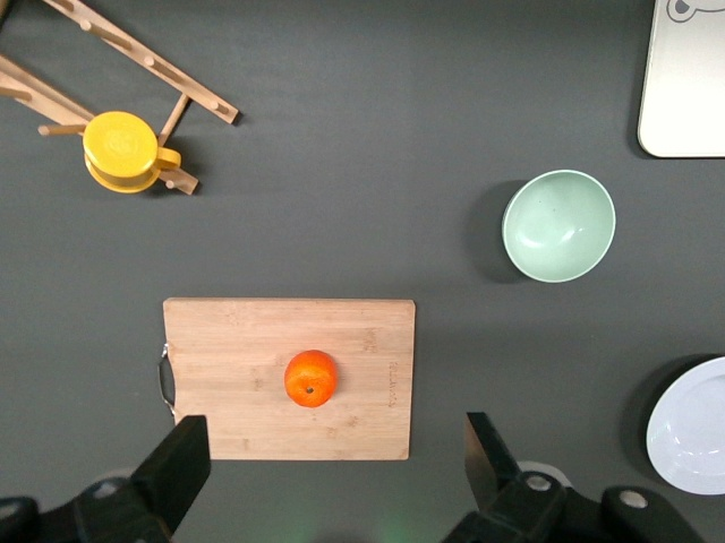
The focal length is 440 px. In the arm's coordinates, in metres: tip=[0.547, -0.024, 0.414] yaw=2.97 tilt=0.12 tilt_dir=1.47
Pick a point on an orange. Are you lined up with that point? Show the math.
Orange: pixel (310, 373)
Spot straight below the gripper: (355, 259)
Error right in the image ~ -0.057 m
Error up in the image ~ -0.134 m
Image right, in the arm's axes = (cos(yaw), sin(yaw)) = (cos(2.97), sin(2.97)) = (-0.985, 0.171)
Image up, in the arm's axes = (-sin(yaw), cos(yaw)) = (-0.171, -0.985)
Move = error right * image right + error up * image up = -0.057 * (-0.985, 0.171) + (-0.134) * (-0.171, -0.985) = (0.079, 0.122) m
Goal = tip + move = (0.547, -0.024) + (0.079, 0.122) = (0.626, 0.098) m
Length of the move = sqrt(0.079**2 + 0.122**2) = 0.145 m
Lined up (within 0.02 m)? 0.145 >= 0.02, so no
